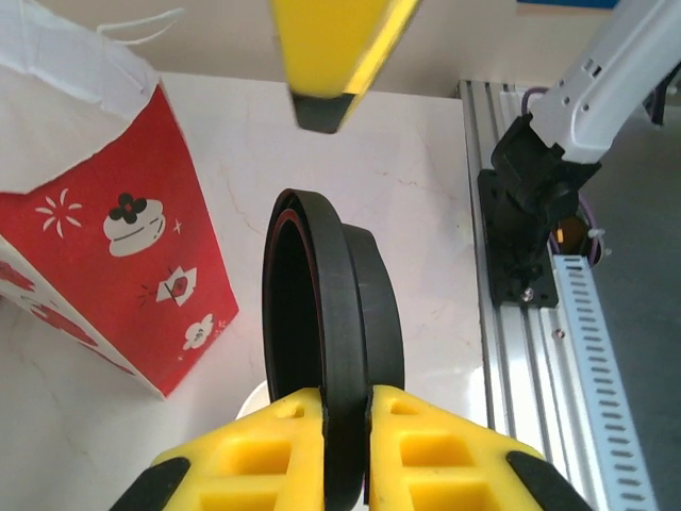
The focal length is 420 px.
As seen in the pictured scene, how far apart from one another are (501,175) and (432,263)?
121mm

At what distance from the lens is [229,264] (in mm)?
466

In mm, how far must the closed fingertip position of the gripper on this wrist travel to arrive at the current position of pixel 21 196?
185

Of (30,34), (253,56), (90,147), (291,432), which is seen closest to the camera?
(291,432)

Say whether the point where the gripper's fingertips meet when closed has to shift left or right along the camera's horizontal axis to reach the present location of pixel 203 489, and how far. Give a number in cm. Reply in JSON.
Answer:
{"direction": "left", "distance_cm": 2.1}

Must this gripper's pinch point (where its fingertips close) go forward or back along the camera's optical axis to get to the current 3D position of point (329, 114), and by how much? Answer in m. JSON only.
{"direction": "forward", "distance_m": 0.044}

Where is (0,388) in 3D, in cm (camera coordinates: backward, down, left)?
(-38.2, 12.3, 31.4)

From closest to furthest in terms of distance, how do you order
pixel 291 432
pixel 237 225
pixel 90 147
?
pixel 291 432
pixel 90 147
pixel 237 225

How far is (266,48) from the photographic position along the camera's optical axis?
2.198 feet

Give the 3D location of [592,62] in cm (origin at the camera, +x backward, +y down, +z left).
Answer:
(-32.5, -15.1, -19.7)

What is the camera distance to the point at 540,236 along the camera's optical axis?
44.5cm

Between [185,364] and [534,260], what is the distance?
380mm

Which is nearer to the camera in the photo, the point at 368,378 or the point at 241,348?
the point at 368,378

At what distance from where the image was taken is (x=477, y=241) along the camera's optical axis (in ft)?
1.630

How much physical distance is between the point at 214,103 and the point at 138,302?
435 millimetres

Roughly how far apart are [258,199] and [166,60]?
37.3cm

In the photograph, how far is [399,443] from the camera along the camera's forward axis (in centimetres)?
6.8

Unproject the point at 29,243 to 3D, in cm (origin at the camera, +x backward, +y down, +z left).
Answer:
(-19.9, -0.6, 15.0)

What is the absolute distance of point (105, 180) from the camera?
219 mm

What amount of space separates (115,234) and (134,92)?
0.080 m

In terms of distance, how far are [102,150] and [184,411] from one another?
10.15 inches

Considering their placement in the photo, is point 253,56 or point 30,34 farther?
point 253,56

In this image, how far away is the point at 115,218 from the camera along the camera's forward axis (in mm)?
234

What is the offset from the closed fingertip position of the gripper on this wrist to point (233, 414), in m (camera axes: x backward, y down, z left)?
(-0.283, 0.109, 0.099)

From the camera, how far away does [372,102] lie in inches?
25.11

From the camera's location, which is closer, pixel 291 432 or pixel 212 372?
pixel 291 432

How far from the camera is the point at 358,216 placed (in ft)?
1.675
